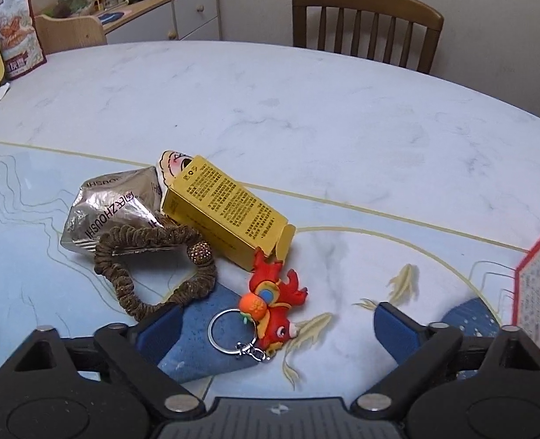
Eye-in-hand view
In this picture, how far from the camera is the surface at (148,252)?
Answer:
22.1 centimetres.
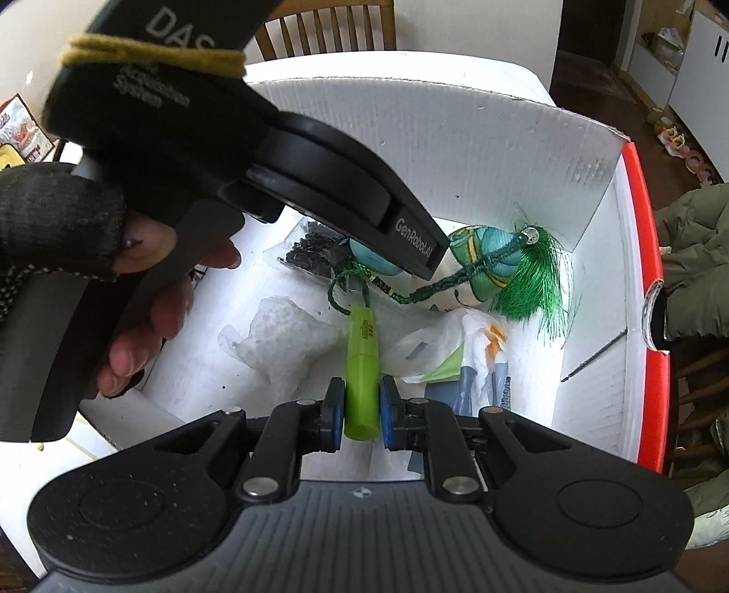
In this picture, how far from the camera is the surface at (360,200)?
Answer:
7.5 centimetres.
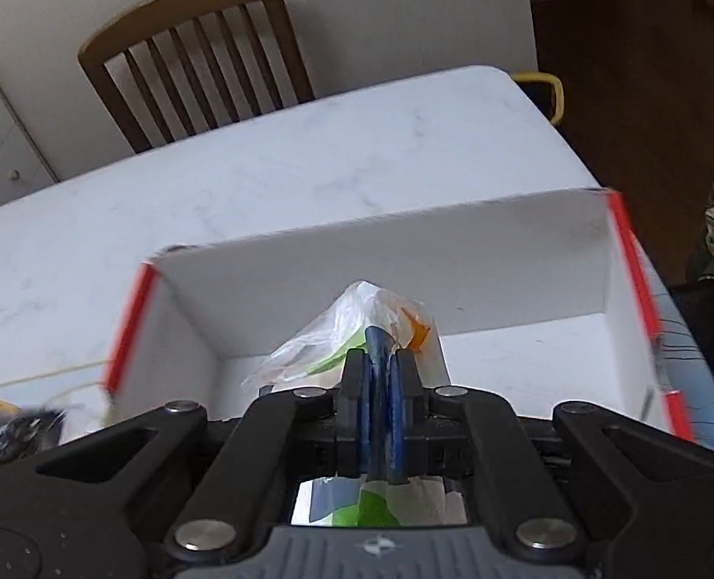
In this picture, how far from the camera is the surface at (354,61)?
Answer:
128.5 centimetres.
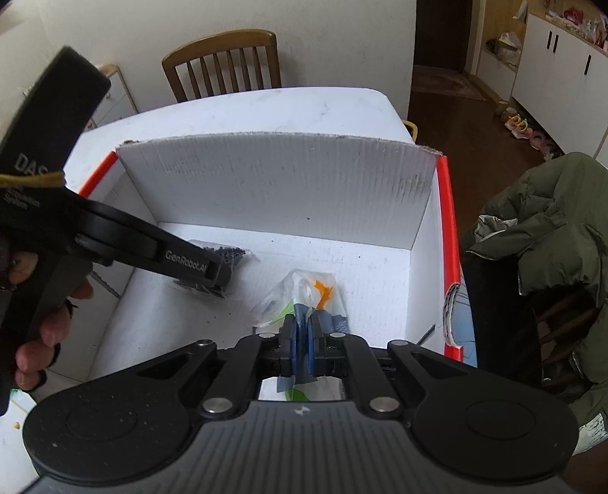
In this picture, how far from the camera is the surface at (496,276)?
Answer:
52.1 centimetres.
